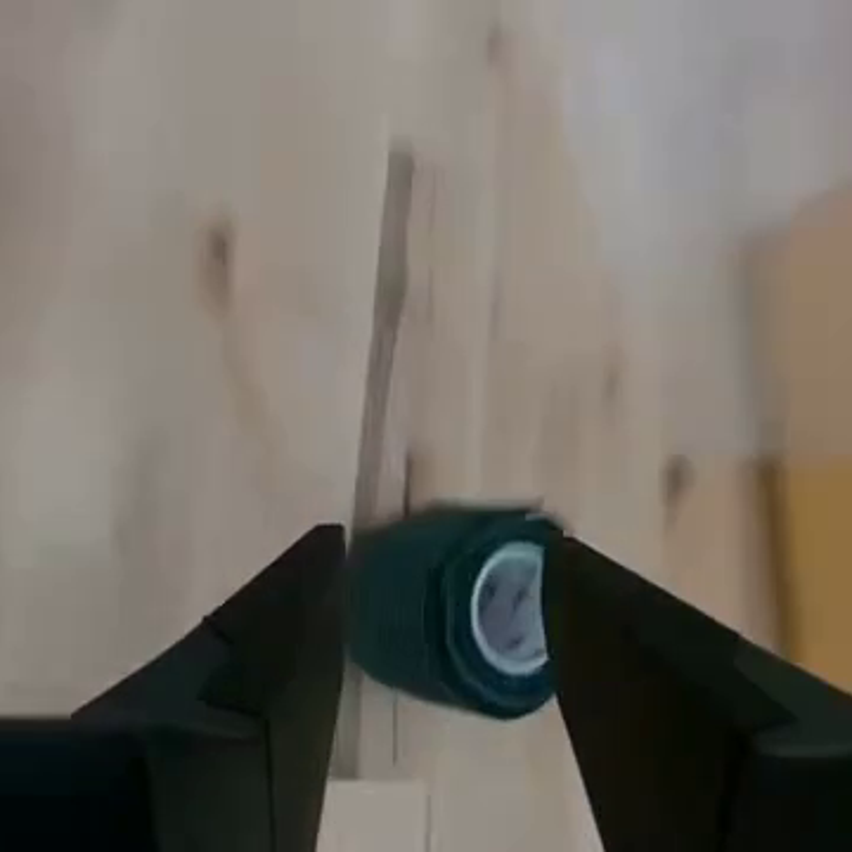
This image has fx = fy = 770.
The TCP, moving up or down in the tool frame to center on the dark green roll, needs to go 0.04 m down.
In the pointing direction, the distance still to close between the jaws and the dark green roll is 0.06 m.
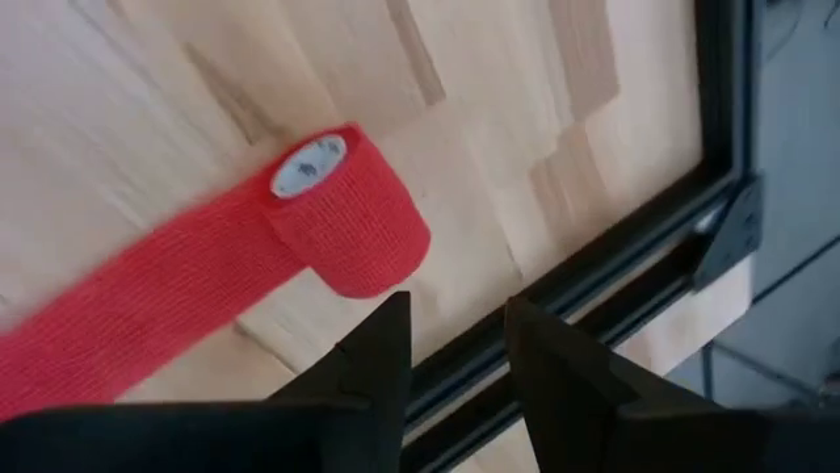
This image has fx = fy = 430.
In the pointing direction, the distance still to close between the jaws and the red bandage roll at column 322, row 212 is 0.03 m.
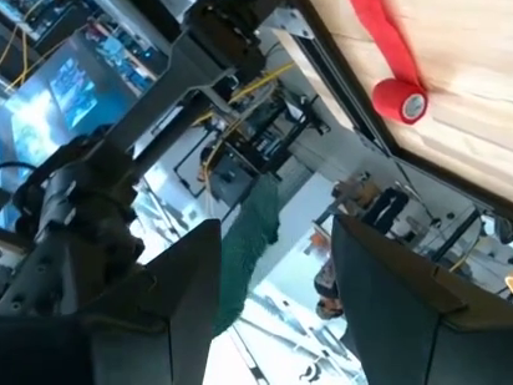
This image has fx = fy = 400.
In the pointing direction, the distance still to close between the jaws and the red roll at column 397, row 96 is 0.38 m.
